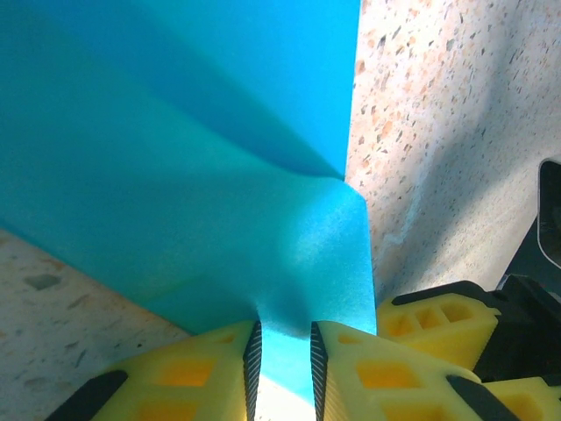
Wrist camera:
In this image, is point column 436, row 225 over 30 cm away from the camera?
no
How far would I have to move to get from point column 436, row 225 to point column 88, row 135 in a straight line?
approx. 16.3 cm
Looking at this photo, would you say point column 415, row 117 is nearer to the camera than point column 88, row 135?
no
